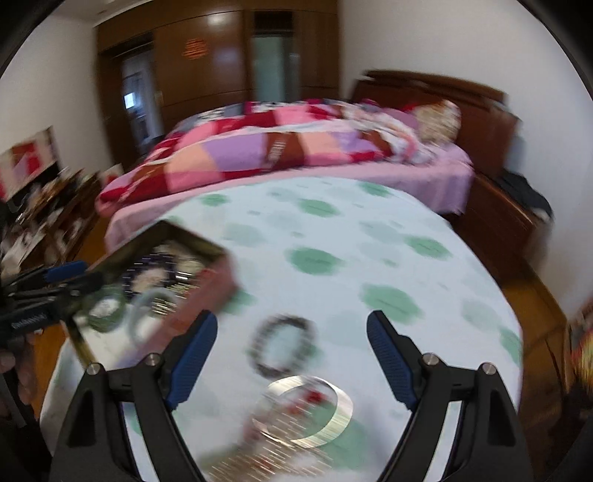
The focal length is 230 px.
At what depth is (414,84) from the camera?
4.355ft

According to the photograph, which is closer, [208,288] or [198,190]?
[208,288]

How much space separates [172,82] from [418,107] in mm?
2870

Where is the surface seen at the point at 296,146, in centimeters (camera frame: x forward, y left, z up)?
(84.9, -2.8, 43.2)

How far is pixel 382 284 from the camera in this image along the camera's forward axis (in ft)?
0.794

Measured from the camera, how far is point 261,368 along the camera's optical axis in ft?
0.593

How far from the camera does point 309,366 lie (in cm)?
18.1

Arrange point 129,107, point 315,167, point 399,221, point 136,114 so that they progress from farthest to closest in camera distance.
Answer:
1. point 136,114
2. point 129,107
3. point 315,167
4. point 399,221

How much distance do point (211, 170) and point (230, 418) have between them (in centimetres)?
80.3

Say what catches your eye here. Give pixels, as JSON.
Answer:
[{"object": "bead bracelet", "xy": [284, 345]}]

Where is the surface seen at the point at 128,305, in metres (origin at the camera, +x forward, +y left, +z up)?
(0.217, 0.193, -0.063)

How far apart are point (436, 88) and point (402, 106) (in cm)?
38.5

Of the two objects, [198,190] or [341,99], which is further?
[341,99]

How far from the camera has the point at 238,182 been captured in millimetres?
791

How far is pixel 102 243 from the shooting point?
4.270 feet

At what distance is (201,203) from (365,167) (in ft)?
2.515

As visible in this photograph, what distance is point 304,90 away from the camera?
255.2 cm

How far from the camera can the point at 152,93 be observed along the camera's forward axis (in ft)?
9.611
